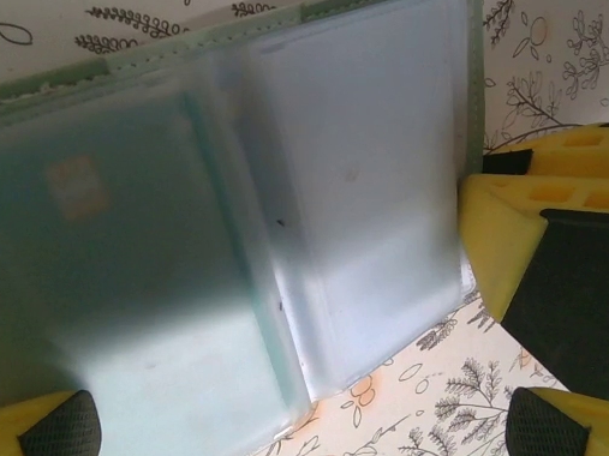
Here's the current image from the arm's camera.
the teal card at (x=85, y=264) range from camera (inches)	3.5
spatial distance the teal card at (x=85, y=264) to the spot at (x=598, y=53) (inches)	7.7
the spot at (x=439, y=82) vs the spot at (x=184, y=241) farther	spot at (x=439, y=82)
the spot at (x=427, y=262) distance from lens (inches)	5.7
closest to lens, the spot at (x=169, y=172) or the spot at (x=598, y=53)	spot at (x=169, y=172)
